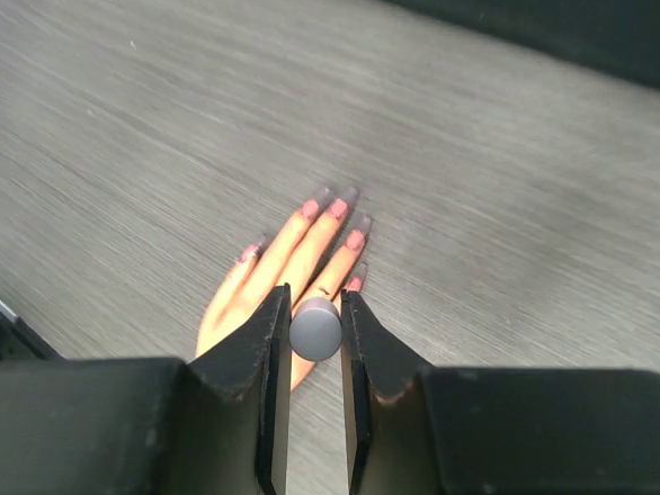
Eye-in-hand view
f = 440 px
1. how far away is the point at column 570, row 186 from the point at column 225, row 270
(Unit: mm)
235
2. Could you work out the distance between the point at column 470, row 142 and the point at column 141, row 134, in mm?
263
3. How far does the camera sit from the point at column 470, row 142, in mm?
263
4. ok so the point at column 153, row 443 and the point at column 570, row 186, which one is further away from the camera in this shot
point at column 570, row 186
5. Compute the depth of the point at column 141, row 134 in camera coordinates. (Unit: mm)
364
